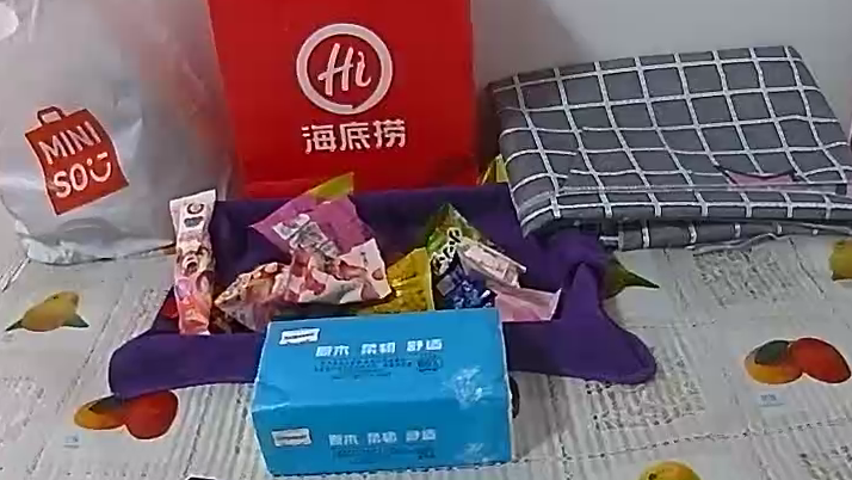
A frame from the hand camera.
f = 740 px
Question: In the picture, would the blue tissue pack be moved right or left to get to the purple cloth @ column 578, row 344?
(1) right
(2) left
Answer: 1

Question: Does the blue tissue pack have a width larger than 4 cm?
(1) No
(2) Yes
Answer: 2

